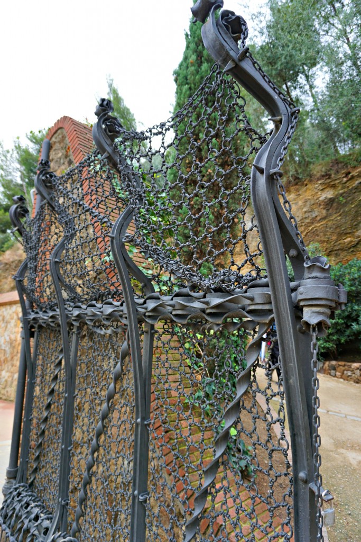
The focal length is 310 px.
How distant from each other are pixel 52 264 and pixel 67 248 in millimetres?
173

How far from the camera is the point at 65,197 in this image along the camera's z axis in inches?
99.1

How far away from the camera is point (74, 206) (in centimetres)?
248

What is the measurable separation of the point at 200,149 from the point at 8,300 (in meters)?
6.26

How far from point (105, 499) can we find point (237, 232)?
2.75m

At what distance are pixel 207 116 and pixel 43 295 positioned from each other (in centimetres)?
243

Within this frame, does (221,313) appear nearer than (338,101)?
Yes

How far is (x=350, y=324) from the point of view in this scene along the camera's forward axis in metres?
7.98

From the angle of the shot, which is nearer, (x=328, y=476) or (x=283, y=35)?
(x=328, y=476)

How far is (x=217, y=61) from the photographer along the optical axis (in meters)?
1.11

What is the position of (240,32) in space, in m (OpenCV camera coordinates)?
(0.22, -0.88, 1.13)

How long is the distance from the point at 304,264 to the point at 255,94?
0.63 metres

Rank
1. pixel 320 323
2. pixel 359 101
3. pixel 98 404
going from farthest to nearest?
pixel 359 101 > pixel 98 404 > pixel 320 323

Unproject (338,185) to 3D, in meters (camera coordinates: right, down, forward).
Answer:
(4.90, -2.66, 9.57)

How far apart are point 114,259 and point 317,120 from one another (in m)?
10.5

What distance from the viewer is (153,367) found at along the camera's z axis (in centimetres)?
273

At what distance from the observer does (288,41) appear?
9.24 metres

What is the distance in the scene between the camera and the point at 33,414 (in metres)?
3.00

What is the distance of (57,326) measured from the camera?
2715mm

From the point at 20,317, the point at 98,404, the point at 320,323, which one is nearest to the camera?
the point at 320,323

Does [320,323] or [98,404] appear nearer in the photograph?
[320,323]

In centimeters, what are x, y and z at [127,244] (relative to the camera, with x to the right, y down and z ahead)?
(-38, -19, 221)

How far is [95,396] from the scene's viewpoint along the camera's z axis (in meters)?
2.28
